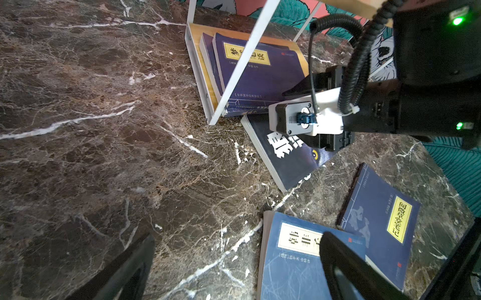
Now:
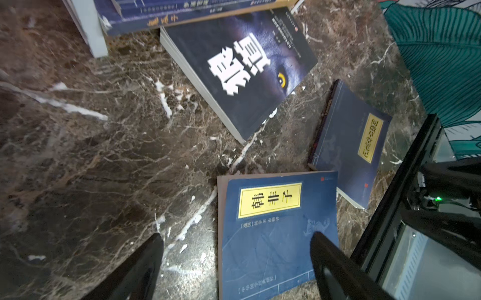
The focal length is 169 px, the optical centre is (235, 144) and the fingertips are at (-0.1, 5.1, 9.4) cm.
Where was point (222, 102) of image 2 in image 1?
[273, 161]
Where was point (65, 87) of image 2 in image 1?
[192, 137]
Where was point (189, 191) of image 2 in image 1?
[244, 216]
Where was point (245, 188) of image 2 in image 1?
[285, 223]
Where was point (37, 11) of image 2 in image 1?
[189, 101]
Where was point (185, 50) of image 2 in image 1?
[255, 127]
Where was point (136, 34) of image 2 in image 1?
[228, 115]
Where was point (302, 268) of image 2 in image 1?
out of view
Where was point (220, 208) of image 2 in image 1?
[264, 234]
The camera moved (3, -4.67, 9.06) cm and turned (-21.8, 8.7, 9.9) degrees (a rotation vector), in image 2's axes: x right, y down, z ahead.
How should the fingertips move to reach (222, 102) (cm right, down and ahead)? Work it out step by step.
Same point in image 1: (273, 161)
Lens distortion: small
With the camera's turn undone = (273, 161) rotated by (21.8, -8.7, -9.9) degrees = (244, 91)
Shift in x = 244 - 222 = 22 px
Pixels from centre = 244 - 235 = 9 px
Depth = (focal length * move right - pixels from centre * move ahead) / shift = (169 * 3 - 9 * 9.06) / 22 = (507 - 81.54) / 22 = 425.46 / 22 = 19.3 cm
Right of the camera: about -1.5 cm
Down from the camera: about -4.6 cm
Offset = (right, down, depth) - fingertips = (-1.5, -4.6, 19.3) - (-0.1, 5.1, 9.4) = (-1.4, -9.7, 9.9) cm
Would closing now pinch that exact spot? no
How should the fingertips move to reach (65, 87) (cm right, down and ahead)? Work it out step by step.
Same point in image 1: (192, 137)
Lens distortion: small
With the camera's turn undone = (192, 137) rotated by (21.8, -8.7, -9.9) degrees = (151, 78)
Shift in x = 151 - 65 = 86 px
Pixels from centre = 151 - 235 = -84 px
Depth = (focal length * move right - pixels from centre * move ahead) / shift = (169 * 3 - (-84) * 9.06) / 86 = (507 - (-761.04)) / 86 = 1268.04 / 86 = 14.7 cm
Right of the camera: about -14.8 cm
Down from the camera: about -4.7 cm
Offset = (right, down, depth) - fingertips = (-14.8, -4.7, 14.7) - (-0.1, 5.1, 9.4) = (-14.7, -9.8, 5.3) cm
Would closing now pinch that exact spot? no
